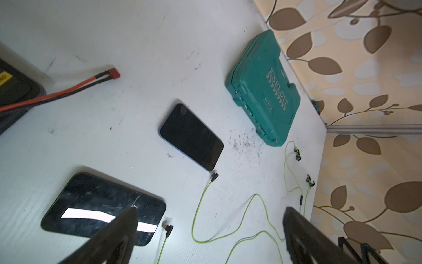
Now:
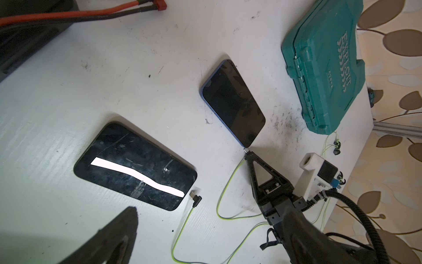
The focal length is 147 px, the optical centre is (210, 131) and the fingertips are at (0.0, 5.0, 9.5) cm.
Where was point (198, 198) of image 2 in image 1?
[169, 227]
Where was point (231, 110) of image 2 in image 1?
[189, 142]
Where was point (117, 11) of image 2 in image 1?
[77, 88]
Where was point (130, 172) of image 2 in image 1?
[98, 216]
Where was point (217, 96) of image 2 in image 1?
[174, 133]
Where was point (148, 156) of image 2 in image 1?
[115, 197]
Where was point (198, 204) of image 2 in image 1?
[170, 233]
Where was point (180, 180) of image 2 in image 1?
[149, 214]
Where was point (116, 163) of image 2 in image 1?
[83, 209]
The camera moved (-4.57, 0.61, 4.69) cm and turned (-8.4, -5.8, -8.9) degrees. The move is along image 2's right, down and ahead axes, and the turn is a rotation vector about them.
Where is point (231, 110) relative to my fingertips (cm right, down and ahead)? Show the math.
In image 1: (189, 142)
Lens distortion: small
Without the rotation = (189, 142) rotated by (8.4, 5.8, 8.9) degrees = (204, 118)
Shift in x = 204 - 231 = -27 px
Pixels from centre = 204 - 210 = -6 px
Depth = (focal length * move right - pixels from centre * move ahead) / shift = (147 * (-4.57) - (-6) * 4.69) / (-27) = (-671.79 - (-28.14)) / (-27) = -643.65 / (-27) = 23.8 cm
Right of the camera: about 3.4 cm
Down from the camera: about -3.2 cm
Offset = (right, down, depth) - fingertips = (3.4, -3.2, 23.8) - (0.0, 5.0, 9.5) = (3.4, -8.2, 14.3) cm
If I closed now, would that point be between the fingertips? no
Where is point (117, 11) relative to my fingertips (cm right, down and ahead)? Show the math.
In image 1: (77, 88)
Lens distortion: small, but non-square pixels can throw off triangulation
Depth by eye: about 14.0 cm
Right of the camera: about -8.8 cm
Down from the camera: about -10.7 cm
Offset = (right, down, depth) - fingertips = (-8.8, -10.7, 14.0) - (0.0, 5.0, 9.5) = (-8.8, -15.7, 4.5) cm
If I closed now, would that point be between the fingertips? no
